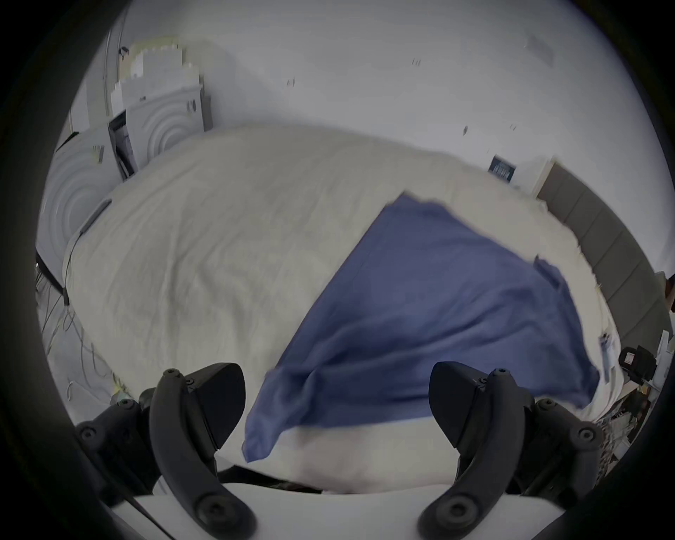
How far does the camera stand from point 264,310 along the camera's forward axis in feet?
0.690

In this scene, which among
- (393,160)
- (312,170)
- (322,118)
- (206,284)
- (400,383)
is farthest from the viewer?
(322,118)

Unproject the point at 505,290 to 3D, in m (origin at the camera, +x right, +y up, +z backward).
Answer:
(0.286, -0.035, -0.262)

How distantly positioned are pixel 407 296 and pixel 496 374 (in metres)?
0.189

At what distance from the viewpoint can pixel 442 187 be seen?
1.558ft

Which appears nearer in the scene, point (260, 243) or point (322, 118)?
point (260, 243)

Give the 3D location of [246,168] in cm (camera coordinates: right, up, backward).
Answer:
(-23.4, 26.3, -43.4)

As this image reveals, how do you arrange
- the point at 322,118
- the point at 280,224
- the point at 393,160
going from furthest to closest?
the point at 322,118 → the point at 393,160 → the point at 280,224

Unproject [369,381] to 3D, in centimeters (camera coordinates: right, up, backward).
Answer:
(3.1, -10.9, -17.5)

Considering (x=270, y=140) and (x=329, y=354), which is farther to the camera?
(x=270, y=140)

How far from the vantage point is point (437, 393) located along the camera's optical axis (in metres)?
0.081

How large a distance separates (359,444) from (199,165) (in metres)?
0.729

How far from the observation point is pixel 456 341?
0.207 m

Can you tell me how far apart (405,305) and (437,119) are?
107.3 cm

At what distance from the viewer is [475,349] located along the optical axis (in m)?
0.201

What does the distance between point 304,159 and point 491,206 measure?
0.568 m

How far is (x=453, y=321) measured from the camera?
227 millimetres

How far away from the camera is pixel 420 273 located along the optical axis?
0.890ft

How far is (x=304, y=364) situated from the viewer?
0.578 feet

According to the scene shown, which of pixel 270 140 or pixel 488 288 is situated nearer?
pixel 488 288

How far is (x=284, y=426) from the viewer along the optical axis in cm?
13.8

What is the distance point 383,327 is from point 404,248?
0.456 ft

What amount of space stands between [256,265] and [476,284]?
1.080ft
